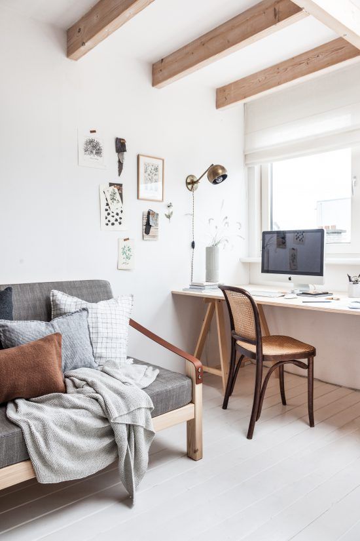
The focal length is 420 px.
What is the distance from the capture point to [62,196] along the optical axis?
269 cm

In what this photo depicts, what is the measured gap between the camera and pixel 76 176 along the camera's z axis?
2.74 m

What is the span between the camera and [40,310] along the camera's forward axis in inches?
94.2

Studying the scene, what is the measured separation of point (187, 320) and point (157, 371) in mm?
1276

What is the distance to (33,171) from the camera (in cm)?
256

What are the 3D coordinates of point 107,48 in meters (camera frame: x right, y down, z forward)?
(-0.49, -1.49, 2.86)

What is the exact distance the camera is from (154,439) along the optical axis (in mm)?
2359

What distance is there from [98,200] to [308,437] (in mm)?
1945

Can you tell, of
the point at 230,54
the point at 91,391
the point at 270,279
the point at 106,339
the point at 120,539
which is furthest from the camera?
the point at 270,279

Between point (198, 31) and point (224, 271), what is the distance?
1.85 m

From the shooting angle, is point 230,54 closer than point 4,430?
No

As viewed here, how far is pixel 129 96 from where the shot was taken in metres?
3.02

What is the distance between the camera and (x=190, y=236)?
3457mm

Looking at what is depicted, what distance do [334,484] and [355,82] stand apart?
2.63m

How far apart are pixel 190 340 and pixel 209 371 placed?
14.1 inches

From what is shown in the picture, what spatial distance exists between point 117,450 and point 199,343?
5.40 feet

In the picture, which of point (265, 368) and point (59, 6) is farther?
point (265, 368)

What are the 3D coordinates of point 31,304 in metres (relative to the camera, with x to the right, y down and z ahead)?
(-0.83, 0.19, 2.37)

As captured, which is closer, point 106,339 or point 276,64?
point 106,339

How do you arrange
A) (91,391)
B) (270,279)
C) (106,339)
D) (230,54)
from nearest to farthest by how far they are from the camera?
(91,391), (106,339), (230,54), (270,279)

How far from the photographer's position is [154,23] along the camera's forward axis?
259cm

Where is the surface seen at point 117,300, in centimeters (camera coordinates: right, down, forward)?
(-37, 18, 250)

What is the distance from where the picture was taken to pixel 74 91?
272 cm
